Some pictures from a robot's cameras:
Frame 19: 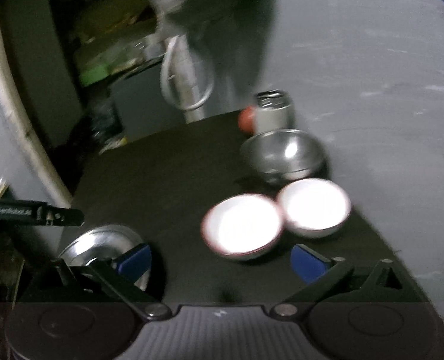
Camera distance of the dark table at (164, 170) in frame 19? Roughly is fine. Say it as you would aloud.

Forty-two centimetres

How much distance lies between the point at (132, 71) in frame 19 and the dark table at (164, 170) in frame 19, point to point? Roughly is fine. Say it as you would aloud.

One hundred four centimetres

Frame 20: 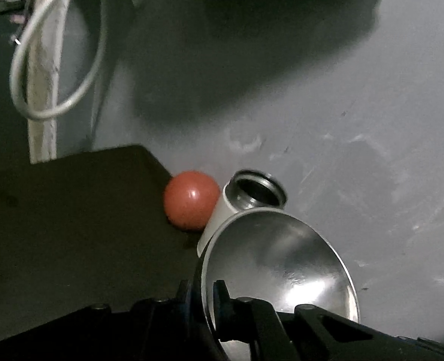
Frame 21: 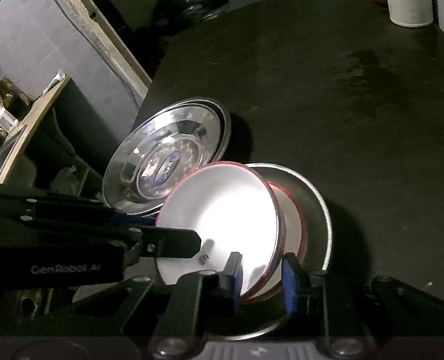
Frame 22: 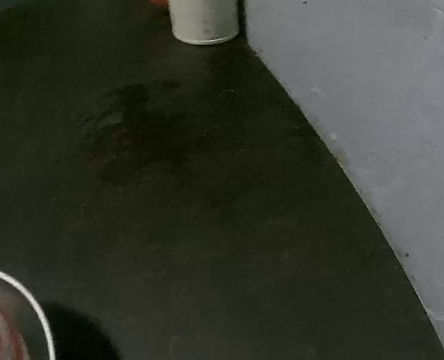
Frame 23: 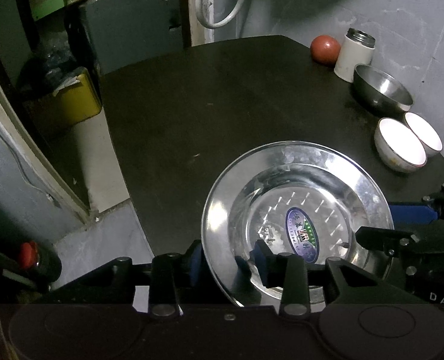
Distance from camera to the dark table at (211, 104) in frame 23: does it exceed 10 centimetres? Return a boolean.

True

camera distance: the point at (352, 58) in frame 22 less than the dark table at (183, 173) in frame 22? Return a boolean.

True

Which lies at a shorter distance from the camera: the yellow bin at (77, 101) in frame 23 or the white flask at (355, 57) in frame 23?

The white flask

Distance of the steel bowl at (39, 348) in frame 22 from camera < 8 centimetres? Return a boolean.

False

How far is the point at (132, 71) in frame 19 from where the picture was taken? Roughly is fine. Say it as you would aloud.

One hundred thirteen centimetres

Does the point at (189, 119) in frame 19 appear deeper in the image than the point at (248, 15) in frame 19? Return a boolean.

True

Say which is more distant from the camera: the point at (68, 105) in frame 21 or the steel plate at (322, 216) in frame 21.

The point at (68, 105) in frame 21

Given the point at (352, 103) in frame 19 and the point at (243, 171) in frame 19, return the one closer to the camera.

The point at (352, 103) in frame 19

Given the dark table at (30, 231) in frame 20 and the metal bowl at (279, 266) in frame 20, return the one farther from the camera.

The dark table

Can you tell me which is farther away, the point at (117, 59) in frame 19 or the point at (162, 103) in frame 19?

The point at (117, 59) in frame 19

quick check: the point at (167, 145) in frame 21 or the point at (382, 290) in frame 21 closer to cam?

The point at (382, 290) in frame 21

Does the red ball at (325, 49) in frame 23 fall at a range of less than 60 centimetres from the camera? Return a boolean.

True

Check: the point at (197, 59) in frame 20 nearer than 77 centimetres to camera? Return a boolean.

True

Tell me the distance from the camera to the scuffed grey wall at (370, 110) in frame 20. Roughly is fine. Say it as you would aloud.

Twenty-one centimetres

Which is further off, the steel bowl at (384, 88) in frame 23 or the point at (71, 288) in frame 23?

The steel bowl at (384, 88) in frame 23

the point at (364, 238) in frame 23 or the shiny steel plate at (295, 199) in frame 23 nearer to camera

The point at (364, 238) in frame 23

